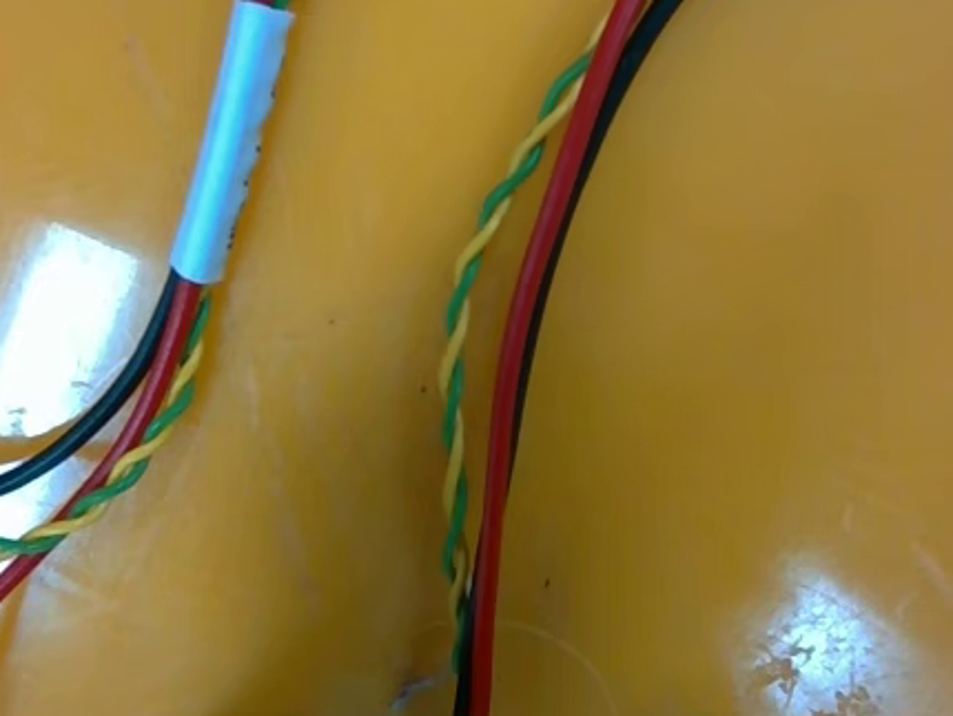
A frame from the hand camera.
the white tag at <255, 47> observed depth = 7cm
